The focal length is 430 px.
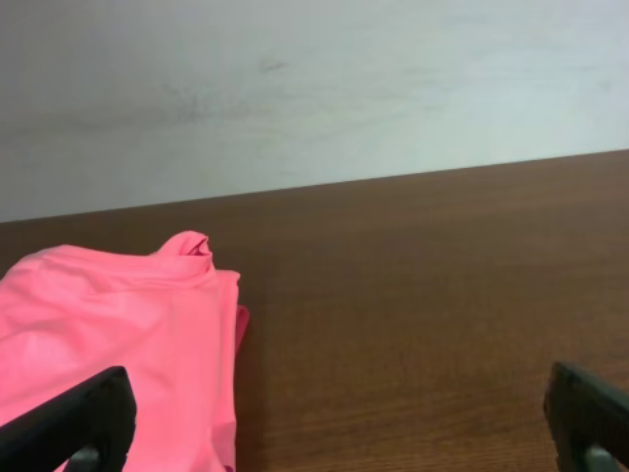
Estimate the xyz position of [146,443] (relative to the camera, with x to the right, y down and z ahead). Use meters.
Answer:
(-0.087, 0.108, 0.226)

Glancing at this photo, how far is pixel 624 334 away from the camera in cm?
30.6

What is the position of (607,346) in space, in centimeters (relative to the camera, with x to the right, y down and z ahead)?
(21.8, 8.2, 30.0)

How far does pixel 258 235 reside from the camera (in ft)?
1.70

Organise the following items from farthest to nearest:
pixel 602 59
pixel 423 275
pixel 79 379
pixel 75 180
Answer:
pixel 75 180
pixel 602 59
pixel 423 275
pixel 79 379

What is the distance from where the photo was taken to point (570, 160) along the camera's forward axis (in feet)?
1.92

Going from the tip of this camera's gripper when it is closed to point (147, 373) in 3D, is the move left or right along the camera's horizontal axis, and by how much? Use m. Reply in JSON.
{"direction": "left", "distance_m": 0.104}

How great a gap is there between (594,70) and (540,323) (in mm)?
409

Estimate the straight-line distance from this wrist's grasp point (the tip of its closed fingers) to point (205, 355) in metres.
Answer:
0.21

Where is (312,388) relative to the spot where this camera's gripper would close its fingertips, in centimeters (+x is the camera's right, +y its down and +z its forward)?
(-0.7, 7.7, 21.4)

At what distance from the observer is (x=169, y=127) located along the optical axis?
58.3 cm

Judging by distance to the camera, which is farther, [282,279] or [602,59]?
[602,59]

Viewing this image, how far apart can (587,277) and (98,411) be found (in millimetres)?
407

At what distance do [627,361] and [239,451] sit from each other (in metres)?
0.28

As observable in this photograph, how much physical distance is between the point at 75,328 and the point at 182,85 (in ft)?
1.22

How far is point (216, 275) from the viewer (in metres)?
0.37

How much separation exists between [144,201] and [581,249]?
564 mm

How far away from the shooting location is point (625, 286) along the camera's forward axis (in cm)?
35.2

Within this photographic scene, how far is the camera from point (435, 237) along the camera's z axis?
1.511 ft

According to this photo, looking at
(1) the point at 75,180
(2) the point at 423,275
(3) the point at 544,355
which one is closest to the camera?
(3) the point at 544,355

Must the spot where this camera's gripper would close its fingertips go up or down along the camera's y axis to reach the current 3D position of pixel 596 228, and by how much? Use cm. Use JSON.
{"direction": "up", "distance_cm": 4.2}

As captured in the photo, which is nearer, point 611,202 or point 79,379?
point 79,379

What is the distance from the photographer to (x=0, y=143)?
0.59 m

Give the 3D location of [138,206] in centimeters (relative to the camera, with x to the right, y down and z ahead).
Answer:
(-25.6, -4.3, 63.8)

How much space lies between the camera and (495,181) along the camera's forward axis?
55.9 centimetres

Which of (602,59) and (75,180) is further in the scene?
(75,180)

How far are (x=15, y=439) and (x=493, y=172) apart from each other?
61.0cm
